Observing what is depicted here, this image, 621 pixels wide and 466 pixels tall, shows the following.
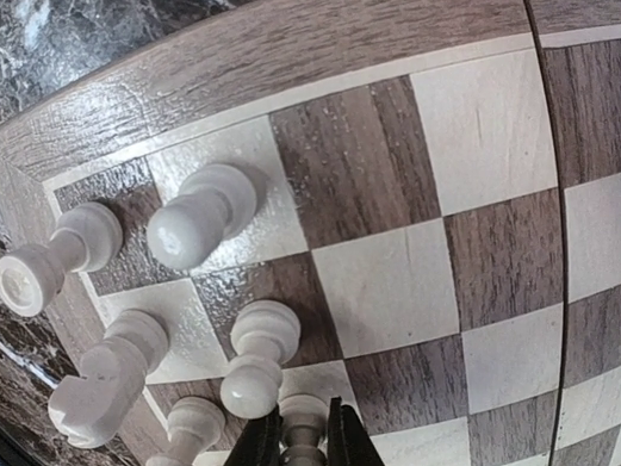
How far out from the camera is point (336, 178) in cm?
8.3

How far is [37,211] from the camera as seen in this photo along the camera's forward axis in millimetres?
92

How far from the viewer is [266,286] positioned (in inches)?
3.68

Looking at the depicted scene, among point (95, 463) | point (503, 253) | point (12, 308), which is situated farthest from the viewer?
point (95, 463)

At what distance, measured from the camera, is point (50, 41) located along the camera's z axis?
10.0 centimetres

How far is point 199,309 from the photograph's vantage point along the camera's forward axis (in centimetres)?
9.7

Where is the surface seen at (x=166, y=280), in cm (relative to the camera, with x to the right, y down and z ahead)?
(-3.5, 1.2, 9.6)

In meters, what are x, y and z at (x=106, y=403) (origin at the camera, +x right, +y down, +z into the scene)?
(-0.042, 0.036, 0.073)

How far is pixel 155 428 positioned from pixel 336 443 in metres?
0.07

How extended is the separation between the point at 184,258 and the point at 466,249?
0.196ft

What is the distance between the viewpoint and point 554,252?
0.279 ft

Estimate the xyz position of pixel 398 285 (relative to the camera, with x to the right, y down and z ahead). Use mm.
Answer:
(20, 12, 91)

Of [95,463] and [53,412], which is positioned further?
[95,463]

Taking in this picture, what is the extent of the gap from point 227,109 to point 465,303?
6.9cm

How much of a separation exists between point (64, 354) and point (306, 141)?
0.14 meters

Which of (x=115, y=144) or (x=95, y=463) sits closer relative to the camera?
(x=115, y=144)

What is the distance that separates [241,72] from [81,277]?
0.225 ft

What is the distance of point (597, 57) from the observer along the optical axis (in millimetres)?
69

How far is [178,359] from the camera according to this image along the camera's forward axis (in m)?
0.10

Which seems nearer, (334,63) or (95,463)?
(334,63)

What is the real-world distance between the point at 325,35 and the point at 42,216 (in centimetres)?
8.5

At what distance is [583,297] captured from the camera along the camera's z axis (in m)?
0.09

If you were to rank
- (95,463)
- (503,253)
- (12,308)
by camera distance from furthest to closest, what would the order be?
(95,463) > (503,253) > (12,308)
